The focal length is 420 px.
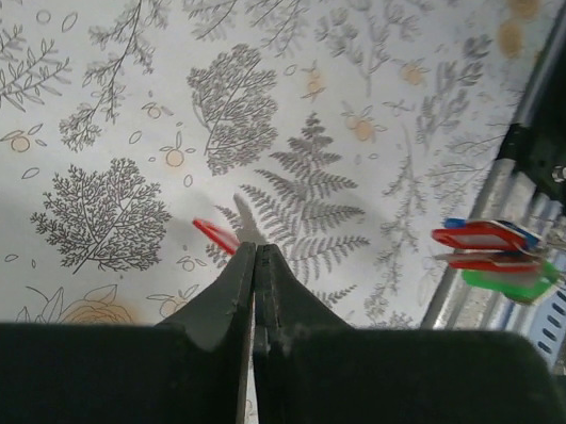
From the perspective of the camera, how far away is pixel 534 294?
19.3 centimetres

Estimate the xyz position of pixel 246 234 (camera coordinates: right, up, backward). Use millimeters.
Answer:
(-21, -13, -233)

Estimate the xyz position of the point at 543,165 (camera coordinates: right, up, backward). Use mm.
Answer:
(202, 36, -328)

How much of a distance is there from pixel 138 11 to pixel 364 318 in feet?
0.72

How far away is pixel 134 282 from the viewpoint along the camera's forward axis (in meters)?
0.21

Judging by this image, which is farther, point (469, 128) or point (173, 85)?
point (469, 128)

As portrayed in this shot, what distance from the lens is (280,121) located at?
24.2cm

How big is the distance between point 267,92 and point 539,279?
16.7 centimetres

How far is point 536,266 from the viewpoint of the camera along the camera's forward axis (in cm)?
19.4

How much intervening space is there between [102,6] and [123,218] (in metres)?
0.11

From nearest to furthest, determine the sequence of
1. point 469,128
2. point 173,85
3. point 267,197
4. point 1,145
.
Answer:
point 1,145 < point 173,85 < point 267,197 < point 469,128

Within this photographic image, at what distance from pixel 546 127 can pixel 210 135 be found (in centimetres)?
26.8

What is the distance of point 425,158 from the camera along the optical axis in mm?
288

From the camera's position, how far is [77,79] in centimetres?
19.6

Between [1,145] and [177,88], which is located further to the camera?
[177,88]

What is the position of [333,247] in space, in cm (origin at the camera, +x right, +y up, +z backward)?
(3.1, -2.2, -25.7)

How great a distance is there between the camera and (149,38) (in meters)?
0.21

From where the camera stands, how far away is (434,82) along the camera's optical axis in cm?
29.2

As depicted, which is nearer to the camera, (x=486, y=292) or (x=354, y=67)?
(x=354, y=67)

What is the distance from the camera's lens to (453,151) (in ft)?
0.98

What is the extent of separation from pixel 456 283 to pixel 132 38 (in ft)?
0.86

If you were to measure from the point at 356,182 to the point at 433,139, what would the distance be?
72 millimetres

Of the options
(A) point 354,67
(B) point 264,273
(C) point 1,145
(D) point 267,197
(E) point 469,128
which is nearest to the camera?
(B) point 264,273
